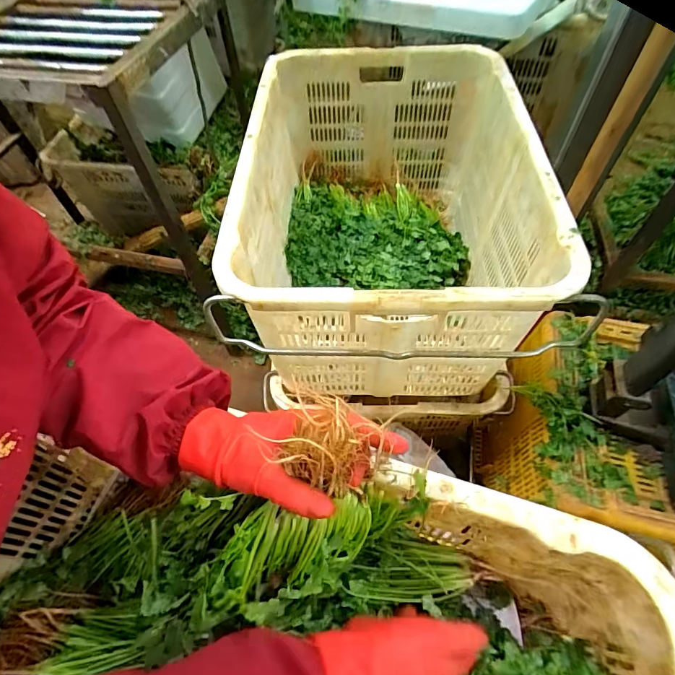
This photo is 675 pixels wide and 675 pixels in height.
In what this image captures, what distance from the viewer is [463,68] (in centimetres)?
84.0

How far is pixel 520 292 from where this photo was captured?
47.3cm

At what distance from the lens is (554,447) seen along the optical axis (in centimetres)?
64.2

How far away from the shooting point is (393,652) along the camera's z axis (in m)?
0.31

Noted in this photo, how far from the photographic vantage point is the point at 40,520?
1.646 feet

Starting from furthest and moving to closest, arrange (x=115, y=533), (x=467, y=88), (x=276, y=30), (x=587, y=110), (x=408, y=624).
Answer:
(x=276, y=30) > (x=467, y=88) > (x=587, y=110) > (x=115, y=533) > (x=408, y=624)

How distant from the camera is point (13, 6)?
33.89 inches

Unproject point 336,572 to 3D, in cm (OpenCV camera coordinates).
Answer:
(-0.1, 20.5, 35.3)

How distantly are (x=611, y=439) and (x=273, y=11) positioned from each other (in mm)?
1738

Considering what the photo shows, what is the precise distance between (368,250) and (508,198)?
1.027ft

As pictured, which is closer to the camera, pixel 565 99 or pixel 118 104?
pixel 118 104

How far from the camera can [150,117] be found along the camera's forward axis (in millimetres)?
1175

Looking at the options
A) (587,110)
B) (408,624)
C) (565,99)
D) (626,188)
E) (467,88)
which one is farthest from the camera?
(626,188)

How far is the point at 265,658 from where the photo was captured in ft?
0.96

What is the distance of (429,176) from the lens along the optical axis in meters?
1.04

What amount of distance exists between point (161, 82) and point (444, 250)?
85.1 centimetres

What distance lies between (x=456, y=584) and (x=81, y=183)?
1.49 meters

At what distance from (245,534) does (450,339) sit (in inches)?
15.10

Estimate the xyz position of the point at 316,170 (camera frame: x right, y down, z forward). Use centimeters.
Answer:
(-5.1, -41.4, 100.5)

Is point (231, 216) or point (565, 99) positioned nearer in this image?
point (231, 216)

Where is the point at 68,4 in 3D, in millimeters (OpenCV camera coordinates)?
(-559, -691, 849)

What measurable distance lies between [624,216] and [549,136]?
0.62 m
